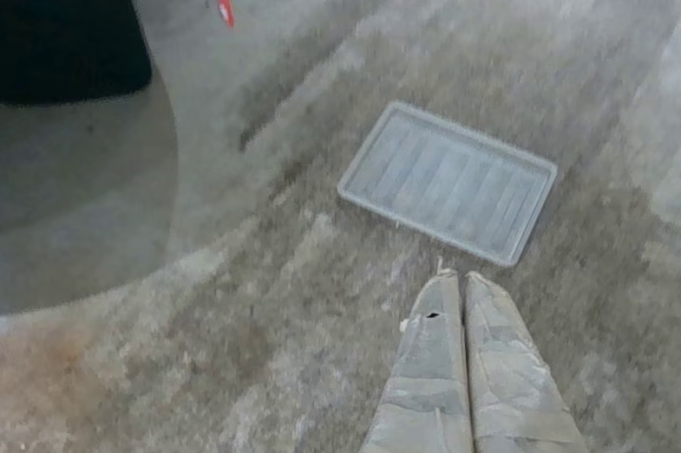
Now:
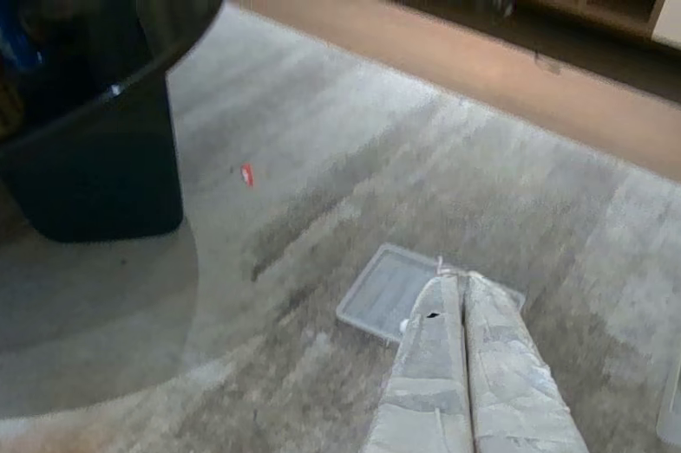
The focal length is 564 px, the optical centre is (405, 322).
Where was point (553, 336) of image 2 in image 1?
[587, 215]
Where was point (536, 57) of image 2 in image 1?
out of view
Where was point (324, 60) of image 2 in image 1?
out of view
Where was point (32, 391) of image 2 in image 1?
[7, 286]
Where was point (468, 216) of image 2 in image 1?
[493, 62]
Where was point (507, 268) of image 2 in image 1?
[537, 130]
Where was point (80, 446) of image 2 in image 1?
[66, 347]
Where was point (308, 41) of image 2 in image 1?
out of view
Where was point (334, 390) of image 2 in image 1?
[338, 280]
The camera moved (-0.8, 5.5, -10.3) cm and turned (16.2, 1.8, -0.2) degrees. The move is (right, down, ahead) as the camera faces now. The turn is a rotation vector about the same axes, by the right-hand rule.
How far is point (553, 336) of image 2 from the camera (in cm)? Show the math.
Same point in image 1: (587, 215)
Lens distortion: small
Corrected for the turn = (587, 215) rotated by (-16.2, -1.8, 0.2) degrees = (565, 377)
Disparity in y = 377 - 336 = 41 px
Pixels from centre = 377 - 322 = 55 px
Depth = (focal length * move down - pixels from centre * move ahead) / disparity = (564 * 5.5 - 55 * (-10.3)) / 41 = (3102 - (-566.5)) / 41 = 3668.5 / 41 = 89.5 cm
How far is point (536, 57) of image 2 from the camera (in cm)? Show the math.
Same point in image 1: out of view, so can't triangulate
Depth by eye: about 146.9 cm
